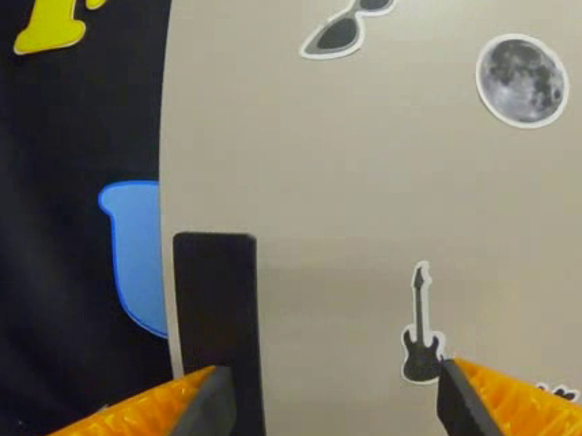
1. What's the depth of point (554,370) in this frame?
Roughly 7.0 inches.
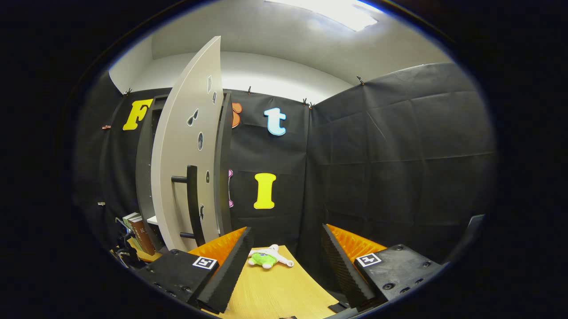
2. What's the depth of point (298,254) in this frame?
Roughly 43.4 inches.
